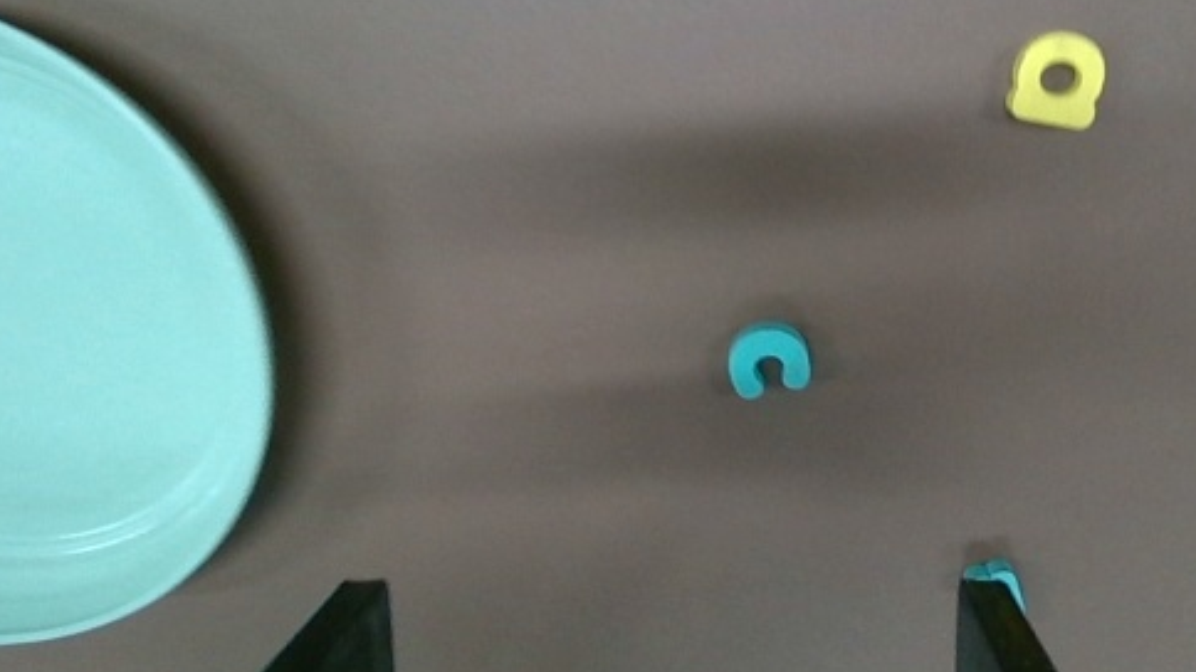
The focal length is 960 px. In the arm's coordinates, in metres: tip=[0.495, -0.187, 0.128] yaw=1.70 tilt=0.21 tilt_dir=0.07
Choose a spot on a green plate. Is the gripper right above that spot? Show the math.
Green plate: at (105, 349)
Where the gripper would land: (707, 311)
Error right in the picture ≈ -0.184 m
Error up in the picture ≈ -0.006 m
Picture right, in the arm's axes = (cos(yaw), sin(yaw)) = (cos(1.70), sin(1.70)) = (-0.129, 0.992)
Picture up, in the arm's axes = (-sin(yaw), cos(yaw)) = (-0.992, -0.129)
Move = error right × picture right + error up × picture up = -0.184 × (-0.129, 0.992) + (-0.006) × (-0.992, -0.129) = (0.030, -0.182) m
New position = tip + move = (0.495, -0.187) + (0.030, -0.182) = (0.525, -0.369) m
Length of the move = √(0.030² + (-0.182)²) = 0.184 m
Lined up (within 0.02 m)? 0.184 ≥ 0.02, so no
